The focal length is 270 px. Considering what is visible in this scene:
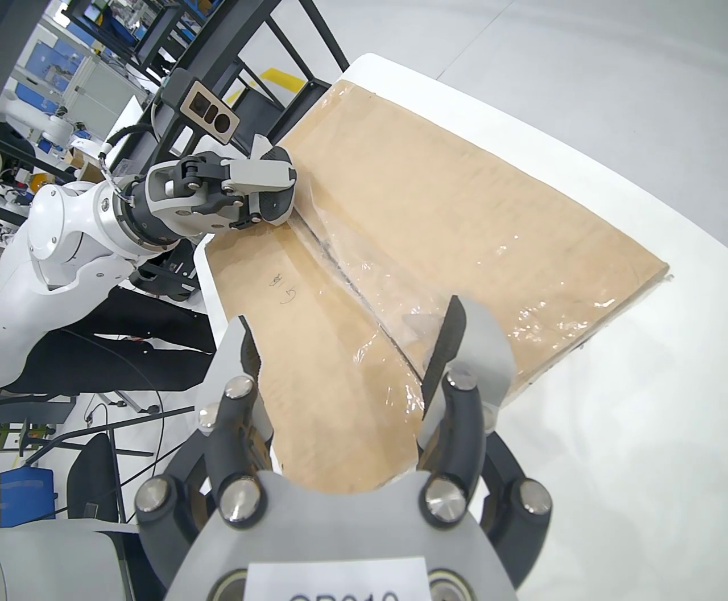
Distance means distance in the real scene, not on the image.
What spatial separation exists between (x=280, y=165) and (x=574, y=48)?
4.307 ft

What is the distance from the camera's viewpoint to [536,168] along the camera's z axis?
0.990 feet

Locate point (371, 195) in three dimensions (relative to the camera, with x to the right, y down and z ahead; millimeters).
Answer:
(11, -75, 202)

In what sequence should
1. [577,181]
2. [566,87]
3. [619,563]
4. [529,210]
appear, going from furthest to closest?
1. [566,87]
2. [577,181]
3. [619,563]
4. [529,210]

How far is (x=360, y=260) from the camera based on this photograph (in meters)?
0.188

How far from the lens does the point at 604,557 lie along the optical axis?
19.1 cm

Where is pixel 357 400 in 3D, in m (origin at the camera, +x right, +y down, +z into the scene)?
(0.001, 0.062, 0.165)

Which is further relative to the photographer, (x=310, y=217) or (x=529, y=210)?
(x=310, y=217)

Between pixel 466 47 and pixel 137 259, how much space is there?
1.453 meters

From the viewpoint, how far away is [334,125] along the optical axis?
0.250m

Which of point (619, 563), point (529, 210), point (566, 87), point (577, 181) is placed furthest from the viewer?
point (566, 87)

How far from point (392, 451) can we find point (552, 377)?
19.1cm

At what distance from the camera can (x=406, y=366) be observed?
155mm

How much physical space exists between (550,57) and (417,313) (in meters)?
1.325

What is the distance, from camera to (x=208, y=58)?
61.4 centimetres

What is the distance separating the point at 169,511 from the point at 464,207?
181 mm

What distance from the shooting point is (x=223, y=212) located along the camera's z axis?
0.783ft

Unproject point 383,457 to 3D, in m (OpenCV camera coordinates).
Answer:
(0.015, 0.087, 0.148)

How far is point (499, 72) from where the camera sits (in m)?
0.970

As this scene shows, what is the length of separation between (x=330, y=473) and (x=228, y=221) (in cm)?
22.0

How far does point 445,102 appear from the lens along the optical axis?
39.8 centimetres

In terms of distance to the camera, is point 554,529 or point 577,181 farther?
point 577,181

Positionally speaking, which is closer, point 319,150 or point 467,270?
point 467,270
